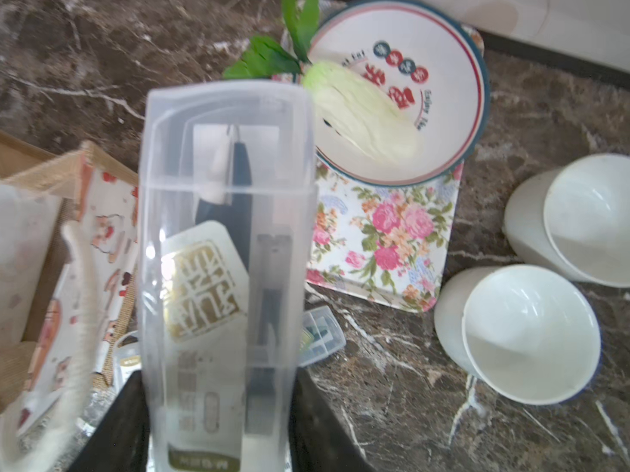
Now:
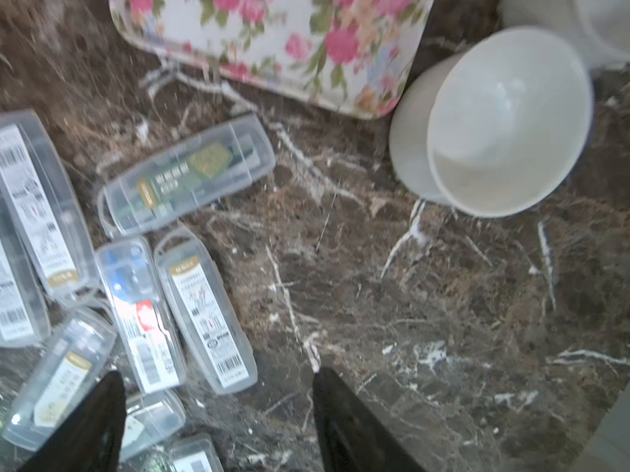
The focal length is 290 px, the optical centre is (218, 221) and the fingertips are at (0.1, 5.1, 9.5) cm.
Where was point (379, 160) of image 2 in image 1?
[429, 339]
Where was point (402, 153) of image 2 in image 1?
[447, 340]
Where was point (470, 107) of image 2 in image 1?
[498, 302]
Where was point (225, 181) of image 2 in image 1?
[308, 355]
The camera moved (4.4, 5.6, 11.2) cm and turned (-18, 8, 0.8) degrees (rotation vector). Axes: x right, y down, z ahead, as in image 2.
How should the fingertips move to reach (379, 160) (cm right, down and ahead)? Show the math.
In image 1: (429, 339)
Lens distortion: small, but non-square pixels can throw off triangulation
Depth by eye: about 23.7 cm
Right of the camera: about 13.2 cm
Down from the camera: about -4.7 cm
Offset = (right, down, depth) - fingertips = (13.2, -4.7, 23.7) - (0.1, 5.1, 9.5) = (13.1, -9.8, 14.2) cm
If I closed now, would that point be between the fingertips? no
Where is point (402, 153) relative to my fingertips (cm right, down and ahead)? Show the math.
In image 1: (447, 340)
Lens distortion: small, but non-square pixels can throw off triangulation
Depth by eye: about 21.4 cm
Right of the camera: about 13.6 cm
Down from the camera: about -4.7 cm
Offset = (right, down, depth) - fingertips = (13.6, -4.7, 21.4) - (0.1, 5.1, 9.5) = (13.5, -9.8, 11.9) cm
If I closed now, would that point be between the fingertips? no
